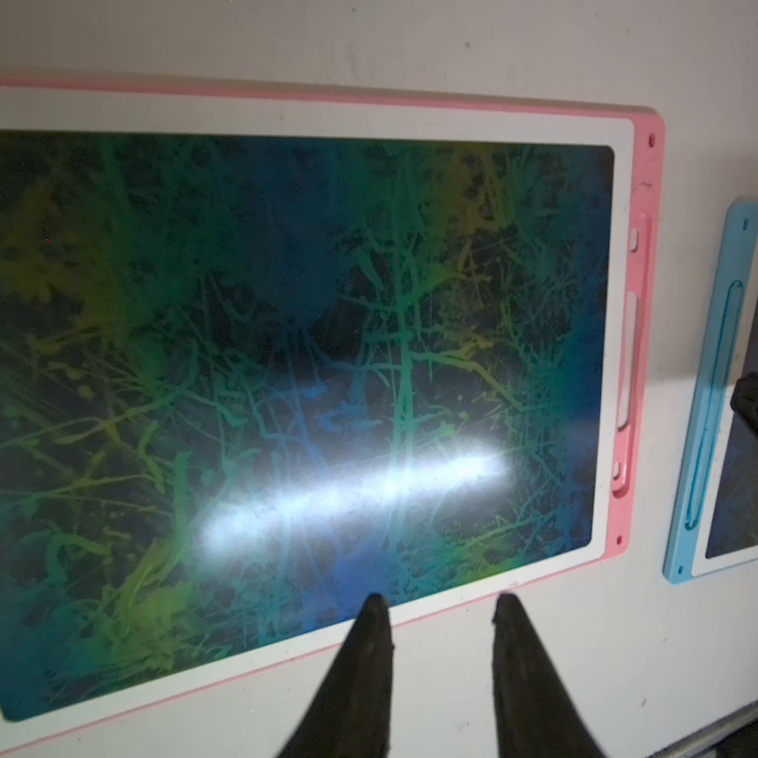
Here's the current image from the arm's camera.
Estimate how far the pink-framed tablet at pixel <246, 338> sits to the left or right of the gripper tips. 0.064 metres left
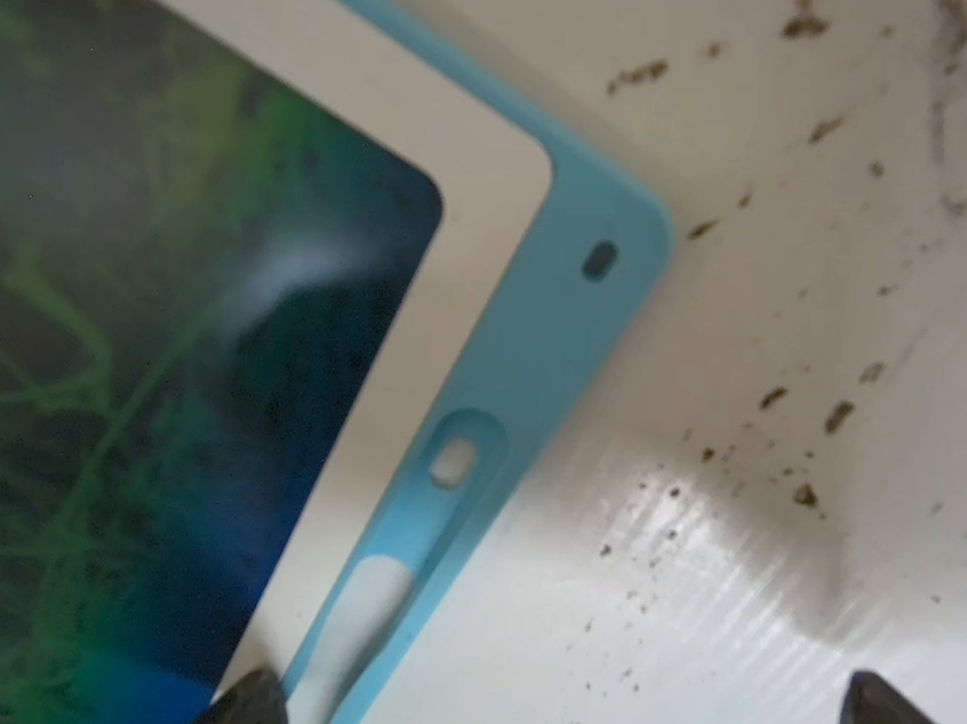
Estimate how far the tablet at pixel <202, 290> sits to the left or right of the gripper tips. 0.042 metres left
